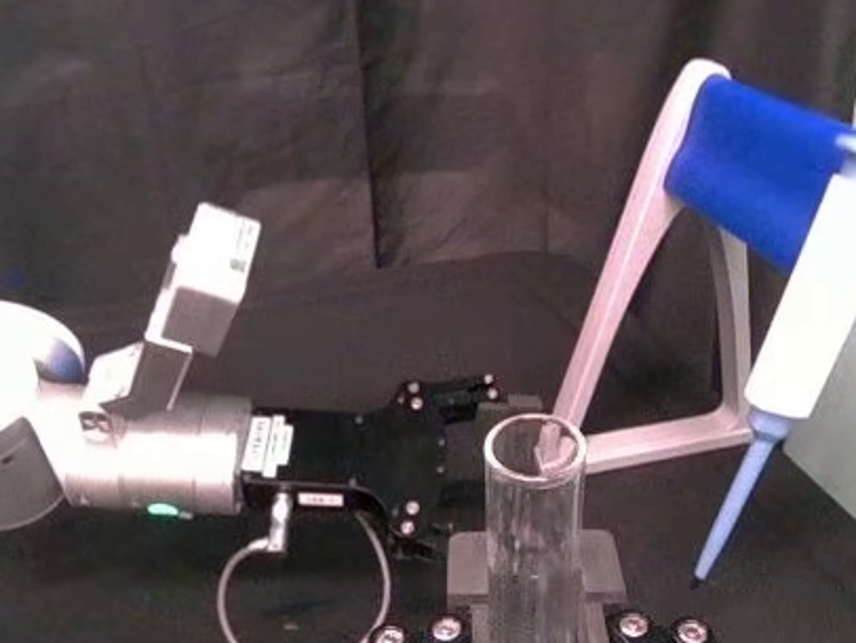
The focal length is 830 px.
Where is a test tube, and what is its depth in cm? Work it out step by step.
Position in the image: (534, 450)
Edge pixels: (488, 570), (580, 570)
Span in the image = 580 − 488 = 92 px
Physical span ≈ 1.6 cm
Distance = focal length × physical span / span in the image = 830 × 1.6 / 92 = 14.4 cm
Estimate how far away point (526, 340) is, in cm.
73.0
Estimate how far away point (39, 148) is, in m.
0.699
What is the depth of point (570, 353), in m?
0.714
